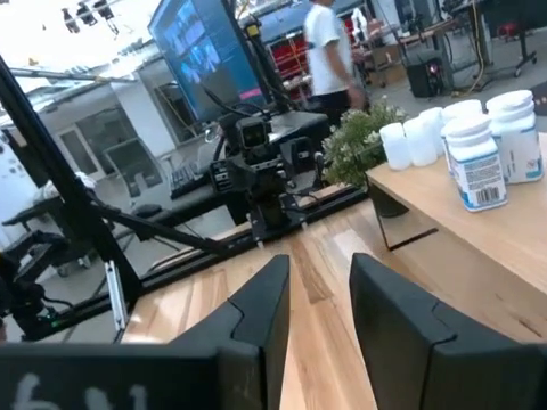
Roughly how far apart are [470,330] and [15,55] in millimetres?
5485

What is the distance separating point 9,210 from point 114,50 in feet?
7.135

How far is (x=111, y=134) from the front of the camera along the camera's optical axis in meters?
4.648

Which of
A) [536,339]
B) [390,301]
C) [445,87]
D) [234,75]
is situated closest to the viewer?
[390,301]

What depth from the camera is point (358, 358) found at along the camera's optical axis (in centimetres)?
44.6

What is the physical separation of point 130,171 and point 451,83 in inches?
161.47

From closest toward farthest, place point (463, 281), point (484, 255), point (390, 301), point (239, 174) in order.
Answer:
point (390, 301) → point (484, 255) → point (463, 281) → point (239, 174)

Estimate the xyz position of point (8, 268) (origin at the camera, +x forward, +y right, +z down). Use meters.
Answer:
(0.836, -0.593, 0.142)

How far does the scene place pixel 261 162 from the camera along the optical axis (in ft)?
2.211

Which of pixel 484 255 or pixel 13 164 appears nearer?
pixel 484 255

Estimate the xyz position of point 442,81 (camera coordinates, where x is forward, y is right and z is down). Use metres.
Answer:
(4.593, 2.141, -1.562)

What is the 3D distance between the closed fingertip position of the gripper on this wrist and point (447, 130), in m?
0.303

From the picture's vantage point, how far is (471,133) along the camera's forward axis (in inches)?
13.14

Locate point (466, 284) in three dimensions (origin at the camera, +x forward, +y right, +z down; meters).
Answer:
(0.483, 0.259, 0.106)

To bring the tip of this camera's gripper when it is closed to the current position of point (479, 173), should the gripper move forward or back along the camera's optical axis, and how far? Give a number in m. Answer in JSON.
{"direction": "forward", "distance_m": 0.231}

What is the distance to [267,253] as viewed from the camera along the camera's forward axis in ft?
2.677

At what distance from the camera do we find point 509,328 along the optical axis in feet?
1.299

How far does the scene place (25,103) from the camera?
727 mm

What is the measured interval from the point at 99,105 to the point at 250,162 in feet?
14.959

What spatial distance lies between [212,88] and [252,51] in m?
0.288

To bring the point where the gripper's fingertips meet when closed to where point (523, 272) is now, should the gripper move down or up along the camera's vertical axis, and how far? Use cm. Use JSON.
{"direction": "down", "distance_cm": 3.1}

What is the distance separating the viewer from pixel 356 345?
466mm

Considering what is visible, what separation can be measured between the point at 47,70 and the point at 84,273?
249.1cm

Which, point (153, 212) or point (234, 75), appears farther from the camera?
point (153, 212)

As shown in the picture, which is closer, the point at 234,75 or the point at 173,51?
the point at 234,75

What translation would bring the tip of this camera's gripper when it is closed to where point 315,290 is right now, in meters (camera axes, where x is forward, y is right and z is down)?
(0.503, 0.056, 0.124)

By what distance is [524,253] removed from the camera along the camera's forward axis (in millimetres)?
282
